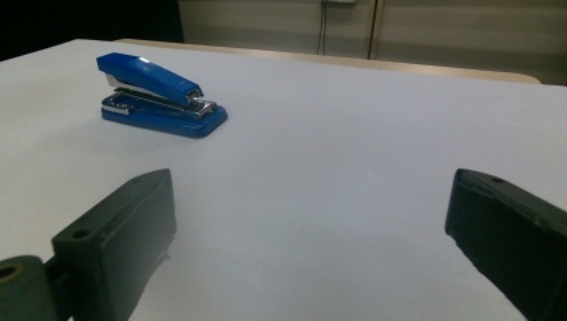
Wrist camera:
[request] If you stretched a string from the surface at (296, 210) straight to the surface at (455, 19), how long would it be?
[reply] 1.444 m
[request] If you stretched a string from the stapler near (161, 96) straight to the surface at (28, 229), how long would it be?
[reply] 0.145 m
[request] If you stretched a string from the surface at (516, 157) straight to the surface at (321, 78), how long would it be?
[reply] 0.220 m
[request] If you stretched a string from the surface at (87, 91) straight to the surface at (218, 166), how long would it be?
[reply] 0.252 m
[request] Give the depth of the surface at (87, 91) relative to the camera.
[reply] 0.362 m
